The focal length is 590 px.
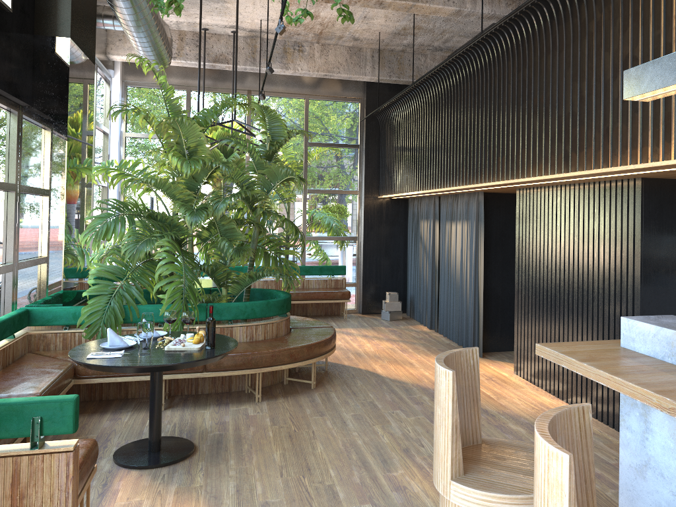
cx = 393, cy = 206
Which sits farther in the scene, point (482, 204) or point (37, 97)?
point (482, 204)

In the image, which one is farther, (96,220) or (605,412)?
(96,220)

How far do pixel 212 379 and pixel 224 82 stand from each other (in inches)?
224

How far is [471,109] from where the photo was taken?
6.48 m

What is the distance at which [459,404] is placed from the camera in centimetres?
250

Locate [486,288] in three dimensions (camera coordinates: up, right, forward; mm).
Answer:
(-1033, 1171, 7428)

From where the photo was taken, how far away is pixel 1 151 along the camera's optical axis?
16.3 ft

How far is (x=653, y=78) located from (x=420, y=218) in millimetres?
6788

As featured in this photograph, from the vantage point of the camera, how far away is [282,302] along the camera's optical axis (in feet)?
19.5

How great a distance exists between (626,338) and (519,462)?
3.17 feet

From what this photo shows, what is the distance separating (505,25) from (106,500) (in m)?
4.76

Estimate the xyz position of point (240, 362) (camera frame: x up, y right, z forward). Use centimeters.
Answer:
(-136, -134, 514)

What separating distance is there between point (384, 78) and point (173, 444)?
6.80 m

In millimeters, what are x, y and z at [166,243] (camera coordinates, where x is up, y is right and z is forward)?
(-338, -2093, 5400)

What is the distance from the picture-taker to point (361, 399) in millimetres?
5430

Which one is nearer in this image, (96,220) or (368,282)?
(96,220)

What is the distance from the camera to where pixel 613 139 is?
404cm

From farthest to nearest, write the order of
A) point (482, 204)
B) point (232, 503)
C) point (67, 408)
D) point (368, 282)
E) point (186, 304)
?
point (368, 282), point (482, 204), point (186, 304), point (232, 503), point (67, 408)

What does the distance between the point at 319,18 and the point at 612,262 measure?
536 cm

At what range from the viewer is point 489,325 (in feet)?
24.4

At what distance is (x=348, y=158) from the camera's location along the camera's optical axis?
10357 mm

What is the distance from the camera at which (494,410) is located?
5175 millimetres

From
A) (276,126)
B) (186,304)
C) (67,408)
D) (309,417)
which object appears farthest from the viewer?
(276,126)
